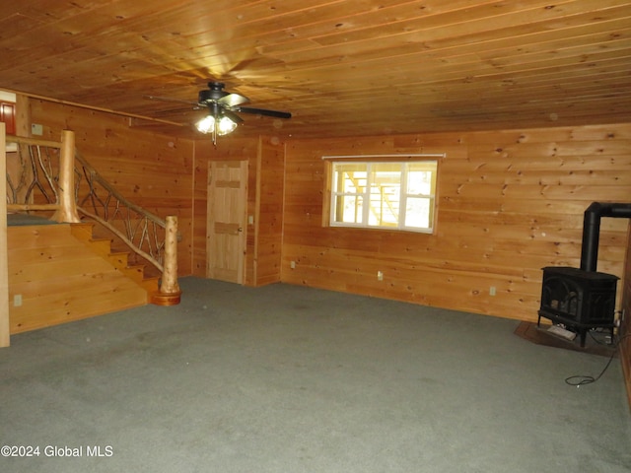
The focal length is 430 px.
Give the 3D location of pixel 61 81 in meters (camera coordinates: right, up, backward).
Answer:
(-2.35, 1.44, -4.00)

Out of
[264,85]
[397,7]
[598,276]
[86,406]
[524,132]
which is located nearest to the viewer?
[397,7]

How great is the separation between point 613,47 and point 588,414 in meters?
2.38

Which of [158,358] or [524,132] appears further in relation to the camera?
[524,132]

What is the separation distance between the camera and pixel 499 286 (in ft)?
18.3

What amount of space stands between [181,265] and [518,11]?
6.51m

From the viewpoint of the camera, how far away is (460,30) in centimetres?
242

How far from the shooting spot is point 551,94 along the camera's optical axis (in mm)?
3643

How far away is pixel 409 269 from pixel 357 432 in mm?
3802

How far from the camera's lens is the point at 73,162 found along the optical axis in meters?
4.55

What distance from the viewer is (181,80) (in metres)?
3.65

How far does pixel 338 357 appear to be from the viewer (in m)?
3.95

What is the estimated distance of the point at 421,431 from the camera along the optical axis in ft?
8.84

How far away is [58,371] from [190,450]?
5.56 feet

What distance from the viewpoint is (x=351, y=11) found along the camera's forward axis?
7.39ft

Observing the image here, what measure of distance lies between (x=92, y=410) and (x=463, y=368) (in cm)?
292

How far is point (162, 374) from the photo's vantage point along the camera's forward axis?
11.2ft

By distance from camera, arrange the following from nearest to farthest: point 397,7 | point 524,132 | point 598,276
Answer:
point 397,7 → point 598,276 → point 524,132

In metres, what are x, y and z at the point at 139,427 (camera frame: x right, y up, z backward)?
(-1.06, -1.15, -2.61)

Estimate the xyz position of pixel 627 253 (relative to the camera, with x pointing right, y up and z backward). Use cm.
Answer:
(340, -19, -471)

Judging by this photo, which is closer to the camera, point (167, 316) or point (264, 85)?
point (264, 85)

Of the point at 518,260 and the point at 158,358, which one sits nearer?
the point at 158,358

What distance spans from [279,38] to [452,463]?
2.66m
